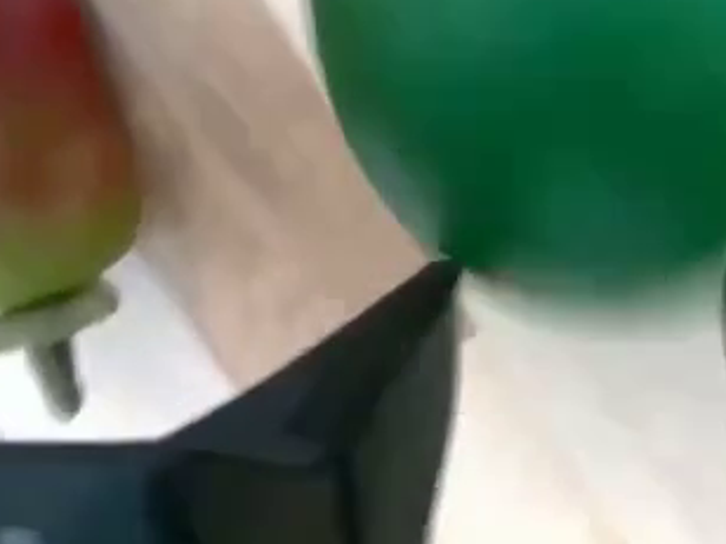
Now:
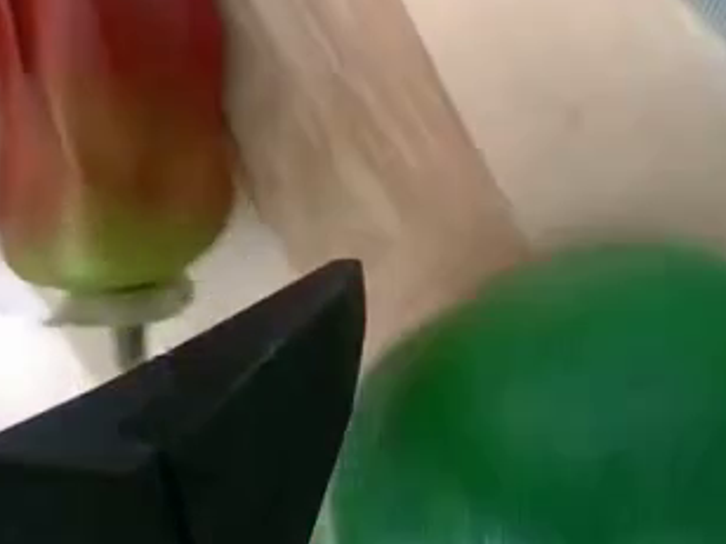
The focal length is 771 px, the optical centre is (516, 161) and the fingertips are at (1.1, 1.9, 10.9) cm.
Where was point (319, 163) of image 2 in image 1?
[182, 171]
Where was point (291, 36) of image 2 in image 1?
[132, 36]
